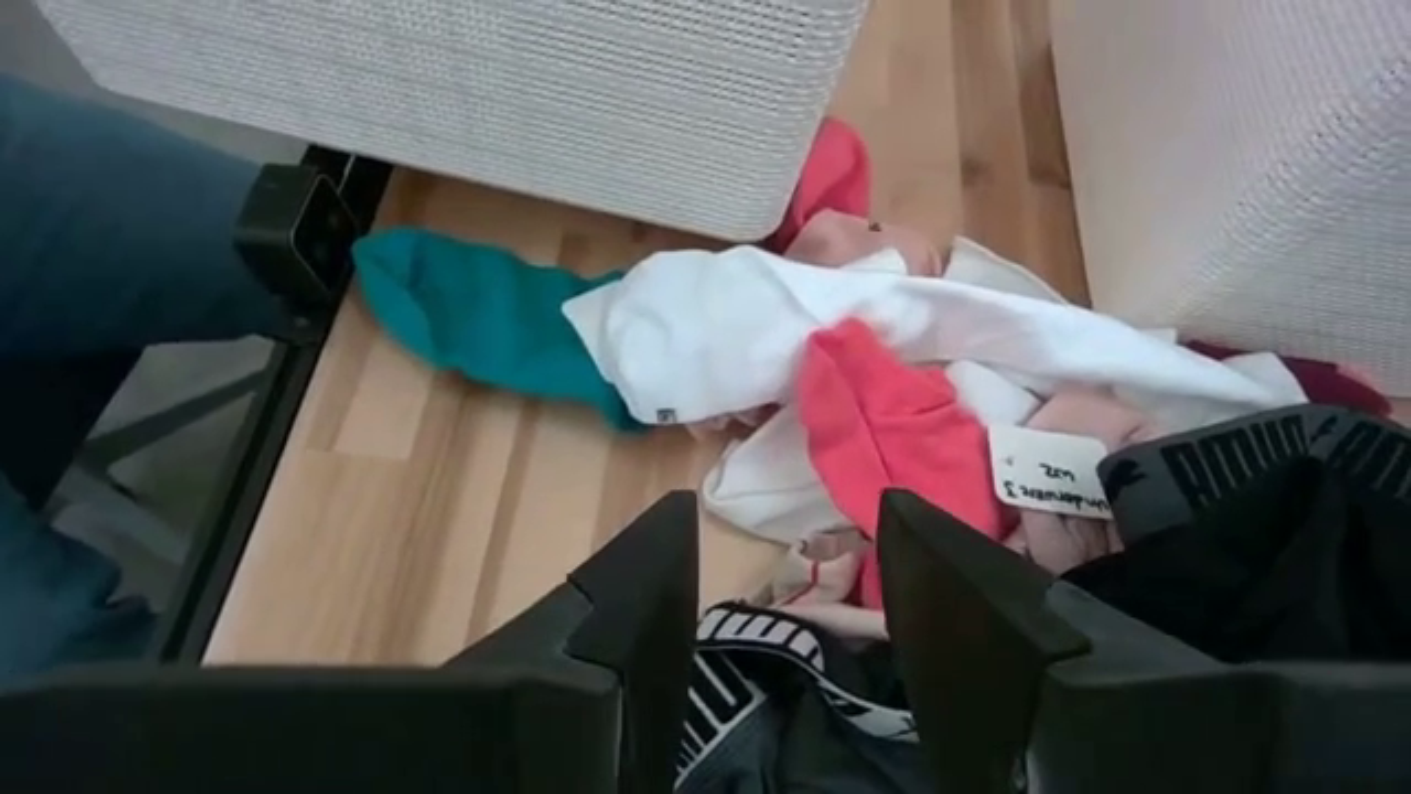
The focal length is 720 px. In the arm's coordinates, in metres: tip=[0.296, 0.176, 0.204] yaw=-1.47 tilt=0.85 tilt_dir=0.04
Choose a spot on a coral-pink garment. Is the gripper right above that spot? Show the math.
Coral-pink garment: pixel (894, 433)
Where the gripper would land: (713, 661)
Error right in the picture ≈ 0.071 m
Error up in the picture ≈ 0.087 m
Picture right, in the arm's axes = (cos(yaw), sin(yaw)) = (cos(-1.47), sin(-1.47)) = (0.101, -0.995)
Picture up, in the arm's axes = (-sin(yaw), cos(yaw)) = (0.995, 0.101)
Move = error right × picture right + error up × picture up = 0.071 × (0.101, -0.995) + 0.087 × (0.995, 0.101) = (0.094, -0.062) m
New position = tip + move = (0.296, 0.176) + (0.094, -0.062) = (0.390, 0.114) m
Distance to move = √(0.094² + (-0.062)²) = 0.113 m
Lined up (within 0.02 m)? 0.113 ≥ 0.02, so no
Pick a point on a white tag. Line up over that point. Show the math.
White tag: pixel (1041, 462)
Where the gripper would land: (713, 661)
Error right in the picture ≈ 0.128 m
Error up in the picture ≈ 0.075 m
Picture right, in the arm's axes = (cos(yaw), sin(yaw)) = (cos(-1.47), sin(-1.47)) = (0.101, -0.995)
Picture up, in the arm's axes = (-sin(yaw), cos(yaw)) = (0.995, 0.101)
Move = error right × picture right + error up × picture up = 0.128 × (0.101, -0.995) + 0.075 × (0.995, 0.101) = (0.088, -0.120) m
New position = tip + move = (0.296, 0.176) + (0.088, -0.120) = (0.384, 0.056) m
Distance to move = √(0.088² + (-0.120)²) = 0.149 m
Lined up before the move (within 0.02 m)? 0.149 ≥ 0.02, so no
